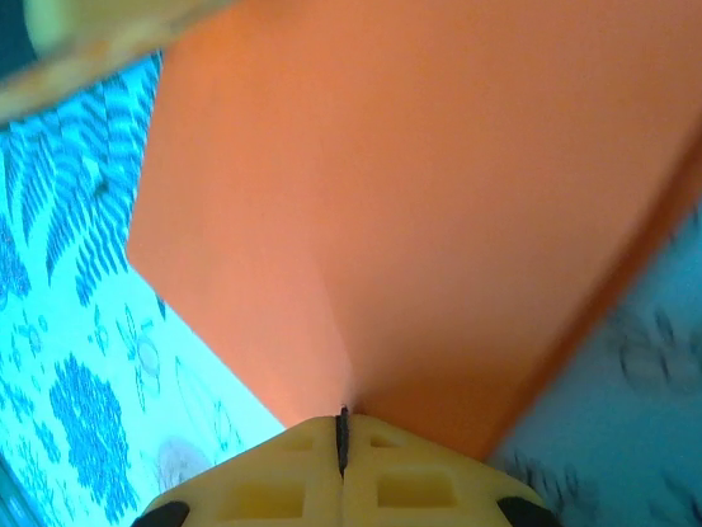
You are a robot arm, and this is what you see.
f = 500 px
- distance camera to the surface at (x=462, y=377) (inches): 3.1
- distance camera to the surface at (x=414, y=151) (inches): 3.0
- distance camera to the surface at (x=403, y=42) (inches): 2.8
